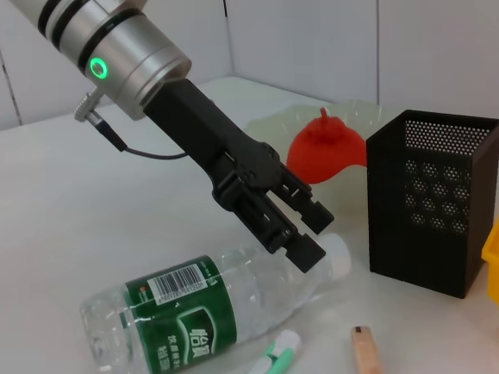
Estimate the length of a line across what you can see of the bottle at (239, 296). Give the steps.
True span ≈ 18.0 cm
Edges: (90, 349), (350, 257)
Span in the image = √((350 − 90)² + (349 − 257)²) = 276 px
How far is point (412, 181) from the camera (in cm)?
35.3
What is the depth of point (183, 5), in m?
0.952
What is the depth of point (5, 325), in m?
0.386
